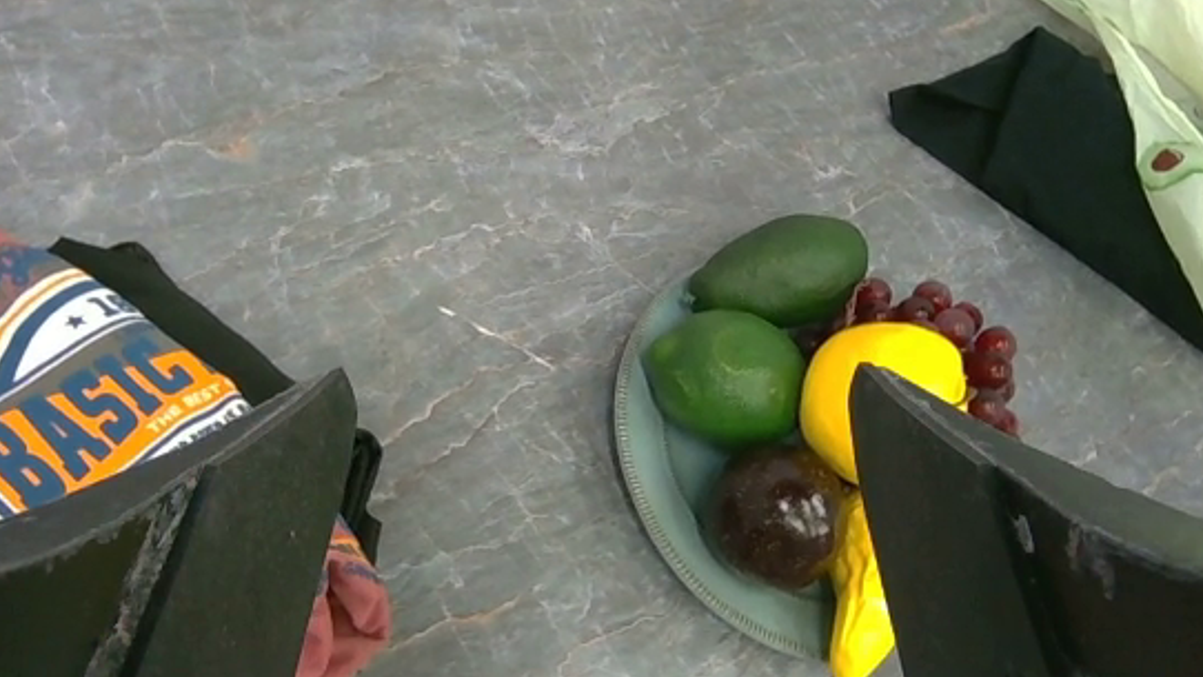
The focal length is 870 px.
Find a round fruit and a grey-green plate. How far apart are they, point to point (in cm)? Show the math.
Round fruit: pixel (726, 371), depth ≈ 40.2 cm
Grey-green plate: pixel (669, 467), depth ≈ 42.8 cm
Offset in the image plane ≈ 5.6 cm
Depth offset = 42.8 - 40.2 = 2.6 cm
Total distance = √(offset in the image plane² + depth offset²) = √(5.6² + 2.6²) = 6.2 cm
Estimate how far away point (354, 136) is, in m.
0.478
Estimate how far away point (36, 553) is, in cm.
7.2
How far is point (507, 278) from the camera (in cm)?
46.7
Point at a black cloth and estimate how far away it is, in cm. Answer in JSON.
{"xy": [1033, 123], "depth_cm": 65.2}
